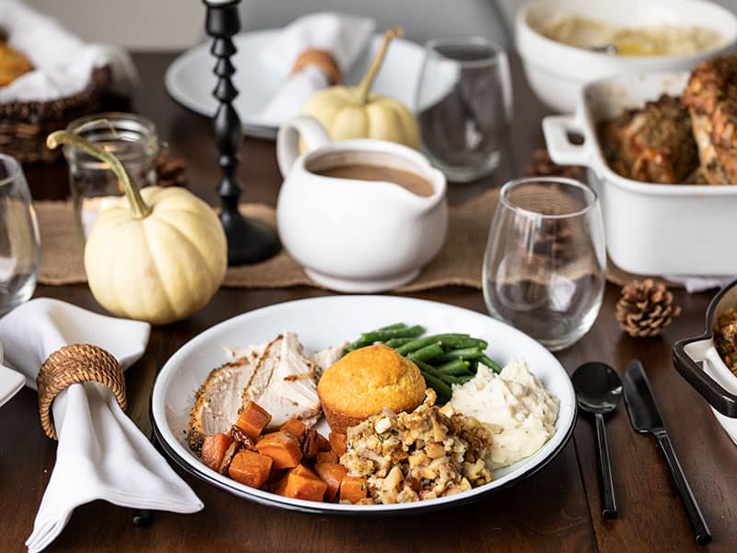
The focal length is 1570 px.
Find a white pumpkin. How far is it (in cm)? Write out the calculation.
Location: (152, 249)
Endpoints: (64, 131), (196, 310)
Span in the image = sqrt((196 - 64)^2 + (310 - 131)^2) = 222 px
True span: about 14.9 cm
Depth = focal length * true span / span in the image = 1570 * 14.9 / 222 = 105.4 cm
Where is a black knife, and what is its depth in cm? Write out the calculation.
Location: (656, 426)
Endpoints: (630, 361), (707, 542)
Span in the image = sqrt((707 - 630)^2 + (542 - 361)^2) = 197 px
True span: about 12.3 cm
Depth = focal length * true span / span in the image = 1570 * 12.3 / 197 = 98.0 cm
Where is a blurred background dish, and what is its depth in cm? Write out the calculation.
Location: (270, 80)
Endpoints: (167, 84), (419, 69)
Span in the image = sqrt((419 - 167)^2 + (84 - 69)^2) = 252 px
True span: about 23.1 cm
Depth = focal length * true span / span in the image = 1570 * 23.1 / 252 = 143.9 cm
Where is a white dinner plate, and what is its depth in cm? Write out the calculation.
Location: (332, 333)
Endpoints: (155, 384), (567, 377)
Span in the image = sqrt((567 - 155)^2 + (384 - 377)^2) = 412 px
True span: about 26.5 cm
Depth = focal length * true span / span in the image = 1570 * 26.5 / 412 = 101.0 cm
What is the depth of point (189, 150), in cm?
133.0
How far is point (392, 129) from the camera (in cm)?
122.6
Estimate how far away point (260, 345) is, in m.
1.01
